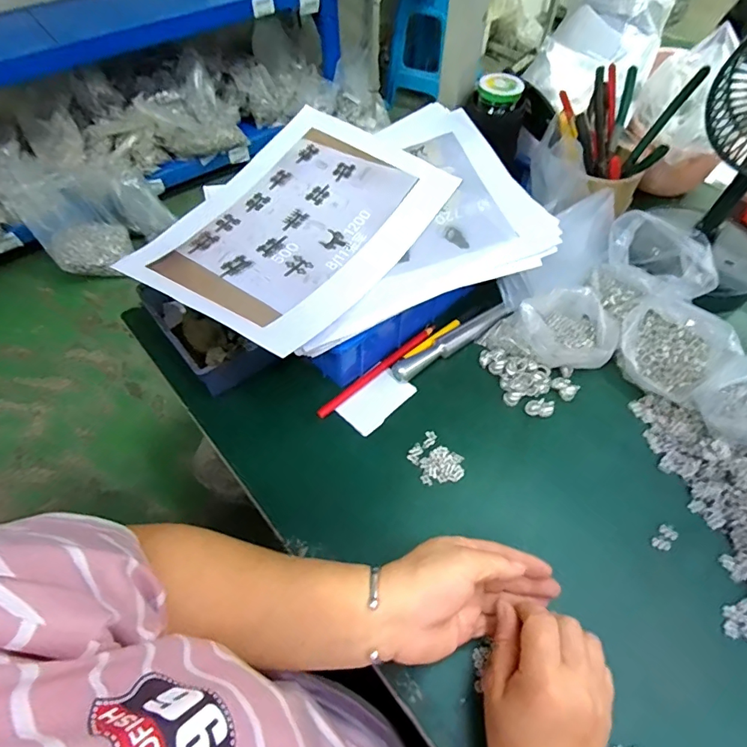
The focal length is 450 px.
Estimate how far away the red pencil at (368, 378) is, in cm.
47.9
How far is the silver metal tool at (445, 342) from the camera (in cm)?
49.1
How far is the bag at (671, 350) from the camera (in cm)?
44.8
